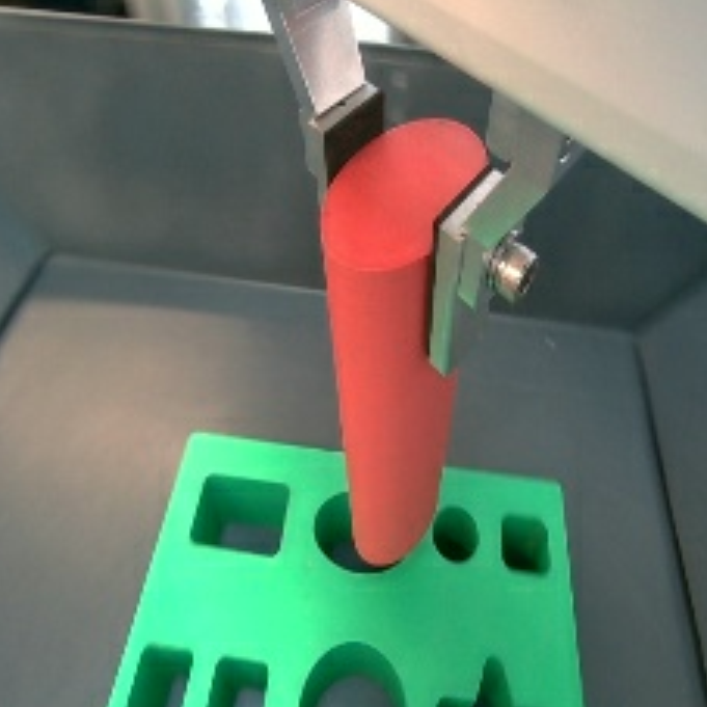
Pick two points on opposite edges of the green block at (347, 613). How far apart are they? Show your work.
Actual span ≈ 23.1 cm
Opposite edges: (138, 613), (571, 613)
Apparent span = 571 - 138 = 433 px
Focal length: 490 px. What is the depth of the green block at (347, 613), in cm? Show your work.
Depth = focal length × actual span / apparent span = 490 × 23.1 / 433 = 26.1 cm
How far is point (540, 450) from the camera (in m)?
0.368
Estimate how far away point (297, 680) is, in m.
0.242
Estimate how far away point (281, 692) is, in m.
0.239
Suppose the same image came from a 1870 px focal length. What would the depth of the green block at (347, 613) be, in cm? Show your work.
Depth = focal length × actual span / apparent span = 1870 × 23.1 / 433 = 99.8 cm
